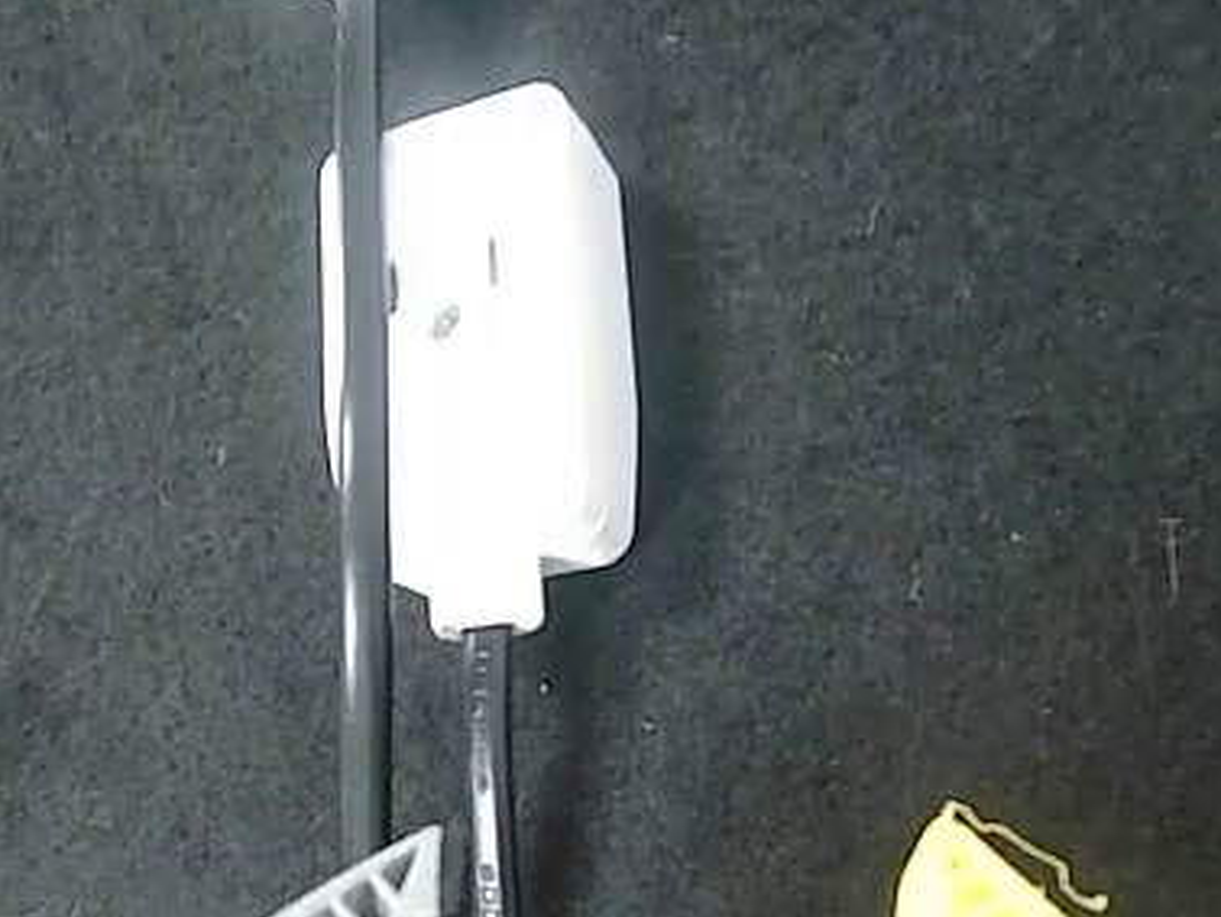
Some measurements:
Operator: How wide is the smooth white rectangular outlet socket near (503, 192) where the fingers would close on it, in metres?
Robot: 0.026 m.
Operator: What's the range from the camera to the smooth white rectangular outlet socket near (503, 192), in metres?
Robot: 0.151 m.
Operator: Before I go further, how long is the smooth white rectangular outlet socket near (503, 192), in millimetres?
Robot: 55 mm.
